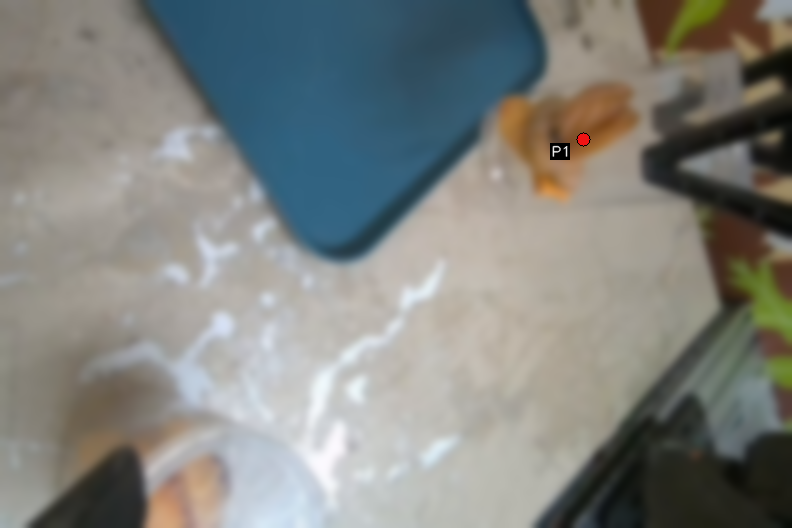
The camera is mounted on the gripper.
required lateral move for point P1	right
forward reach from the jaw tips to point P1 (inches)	7
